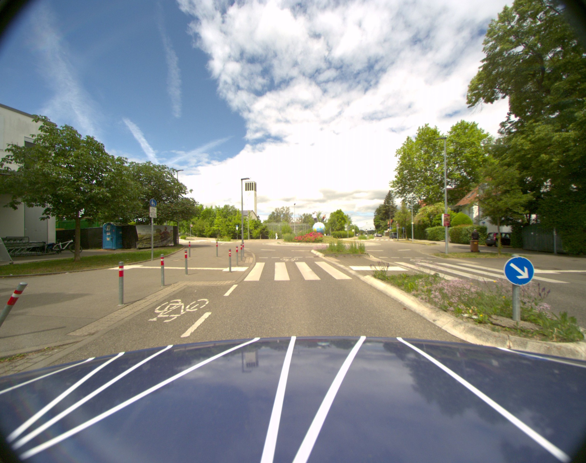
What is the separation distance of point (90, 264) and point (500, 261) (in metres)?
21.3

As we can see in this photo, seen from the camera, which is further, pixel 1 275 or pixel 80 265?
pixel 80 265

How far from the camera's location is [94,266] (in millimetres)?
9616

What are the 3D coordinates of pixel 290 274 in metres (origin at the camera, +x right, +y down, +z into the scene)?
(-0.16, 1.61, 8.17)

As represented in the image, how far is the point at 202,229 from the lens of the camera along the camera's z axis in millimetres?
47993

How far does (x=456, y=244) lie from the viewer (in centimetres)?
2523

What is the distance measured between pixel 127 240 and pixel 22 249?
17.1 ft

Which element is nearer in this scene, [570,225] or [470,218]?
[570,225]

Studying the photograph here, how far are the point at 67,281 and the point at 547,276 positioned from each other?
1733 cm

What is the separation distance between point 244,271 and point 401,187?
49.4 m

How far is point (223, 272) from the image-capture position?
341 inches

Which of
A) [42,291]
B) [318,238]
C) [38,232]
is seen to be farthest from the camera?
[318,238]

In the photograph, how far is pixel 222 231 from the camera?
53.2 m

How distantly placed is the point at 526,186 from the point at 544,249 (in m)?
4.61

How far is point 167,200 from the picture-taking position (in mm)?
18483

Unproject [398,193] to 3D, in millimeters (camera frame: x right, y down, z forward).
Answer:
(24437, -9550, 48420)

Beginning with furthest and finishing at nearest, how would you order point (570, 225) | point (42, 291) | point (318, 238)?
1. point (318, 238)
2. point (570, 225)
3. point (42, 291)

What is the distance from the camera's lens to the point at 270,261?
39.1ft

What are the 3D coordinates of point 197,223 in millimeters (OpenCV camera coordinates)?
(-22227, -2373, 47334)

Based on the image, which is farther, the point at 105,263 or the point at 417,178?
the point at 417,178

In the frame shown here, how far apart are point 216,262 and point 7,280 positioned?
692 centimetres

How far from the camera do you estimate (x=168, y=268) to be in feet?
31.0

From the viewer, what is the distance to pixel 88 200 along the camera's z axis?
9.22 meters
